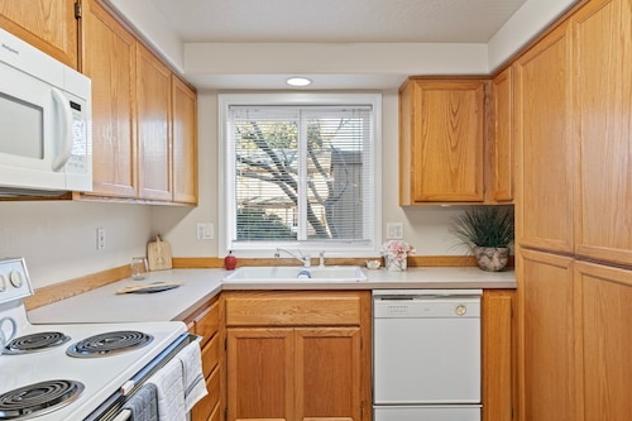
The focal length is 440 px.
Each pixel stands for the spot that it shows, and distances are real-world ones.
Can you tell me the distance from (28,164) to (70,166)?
7.1 inches

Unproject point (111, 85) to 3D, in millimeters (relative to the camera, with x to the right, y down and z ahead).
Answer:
(-814, -499, 1774)

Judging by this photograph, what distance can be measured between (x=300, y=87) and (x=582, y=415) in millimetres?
2380

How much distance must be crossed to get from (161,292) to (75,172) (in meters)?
0.88

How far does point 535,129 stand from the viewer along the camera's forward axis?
7.01 ft

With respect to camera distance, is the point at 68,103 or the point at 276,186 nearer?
the point at 68,103

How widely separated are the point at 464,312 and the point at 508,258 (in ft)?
2.21

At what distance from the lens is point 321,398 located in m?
2.41

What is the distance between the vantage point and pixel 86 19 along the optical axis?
159cm

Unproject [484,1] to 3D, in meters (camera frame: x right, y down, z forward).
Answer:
(0.83, -1.02, 2.14)

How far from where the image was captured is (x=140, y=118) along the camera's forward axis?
2082 mm

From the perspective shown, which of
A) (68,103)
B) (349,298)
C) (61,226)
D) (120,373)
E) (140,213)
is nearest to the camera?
(120,373)

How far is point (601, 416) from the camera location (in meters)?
1.61

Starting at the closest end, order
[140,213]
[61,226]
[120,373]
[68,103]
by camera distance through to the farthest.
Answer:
1. [120,373]
2. [68,103]
3. [61,226]
4. [140,213]

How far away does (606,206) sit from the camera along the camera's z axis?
1.56 meters

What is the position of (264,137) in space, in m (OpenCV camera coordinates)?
(-0.36, -0.52, 3.11)

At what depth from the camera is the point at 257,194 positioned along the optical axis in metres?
3.13

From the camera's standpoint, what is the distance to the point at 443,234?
3023 mm

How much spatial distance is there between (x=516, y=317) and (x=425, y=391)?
64 cm

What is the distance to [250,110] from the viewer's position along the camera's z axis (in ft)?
10.2

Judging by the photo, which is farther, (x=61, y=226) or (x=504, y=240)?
(x=504, y=240)

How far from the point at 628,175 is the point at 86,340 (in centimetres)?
181

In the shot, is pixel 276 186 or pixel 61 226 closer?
pixel 61 226
